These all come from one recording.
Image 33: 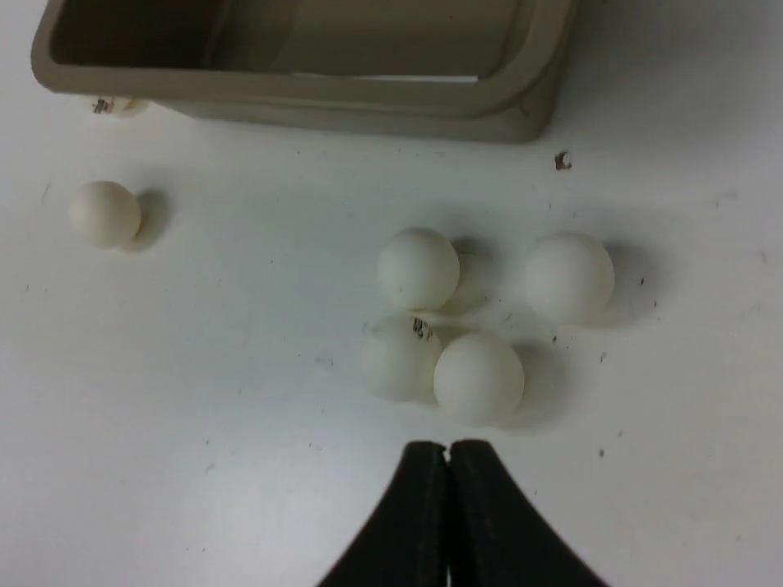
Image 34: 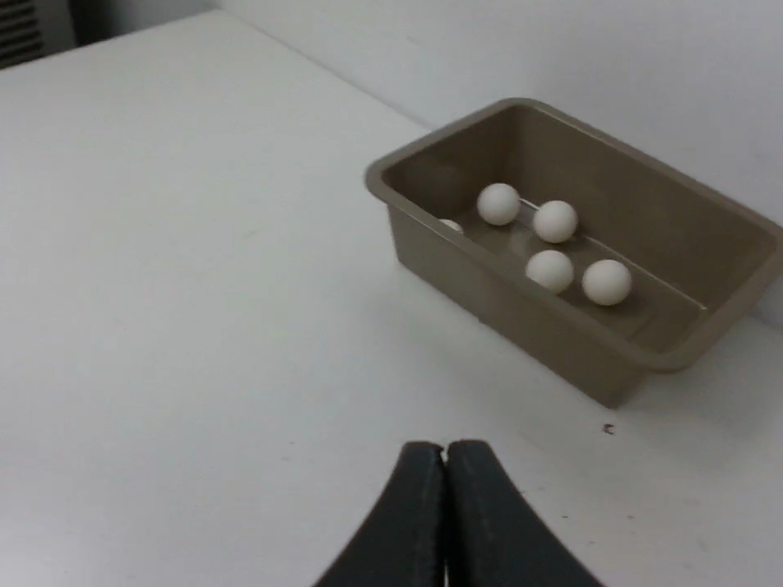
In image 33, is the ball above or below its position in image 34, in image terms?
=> below
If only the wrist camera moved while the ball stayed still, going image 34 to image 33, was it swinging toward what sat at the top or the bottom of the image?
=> the top
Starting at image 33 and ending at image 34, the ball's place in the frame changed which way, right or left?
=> right
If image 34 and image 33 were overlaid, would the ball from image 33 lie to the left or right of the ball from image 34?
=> left
